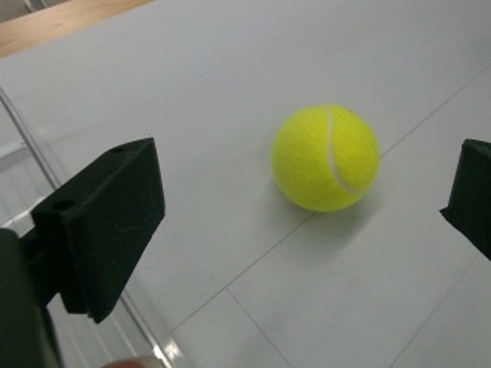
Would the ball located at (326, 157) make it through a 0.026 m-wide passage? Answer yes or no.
No.
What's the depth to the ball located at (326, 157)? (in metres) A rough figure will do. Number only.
0.18
